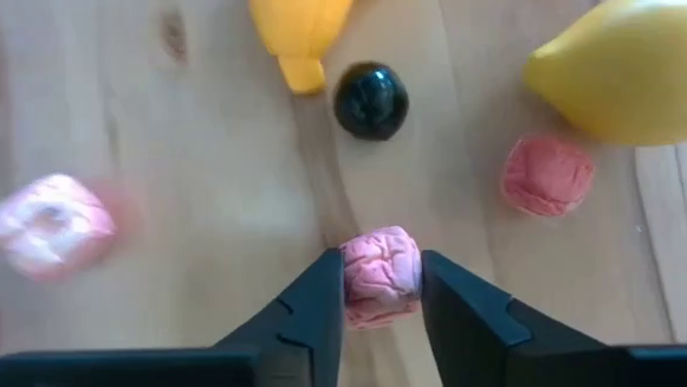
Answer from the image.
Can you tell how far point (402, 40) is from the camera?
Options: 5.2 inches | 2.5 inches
5.2 inches
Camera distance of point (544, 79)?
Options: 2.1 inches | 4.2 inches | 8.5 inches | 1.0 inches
4.2 inches
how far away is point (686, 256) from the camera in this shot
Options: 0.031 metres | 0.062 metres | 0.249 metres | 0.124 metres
0.124 metres
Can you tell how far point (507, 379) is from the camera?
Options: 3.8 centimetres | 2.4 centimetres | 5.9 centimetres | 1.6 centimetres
5.9 centimetres
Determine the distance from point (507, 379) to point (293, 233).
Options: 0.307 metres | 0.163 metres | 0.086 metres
0.086 metres
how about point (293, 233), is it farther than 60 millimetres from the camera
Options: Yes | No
Yes
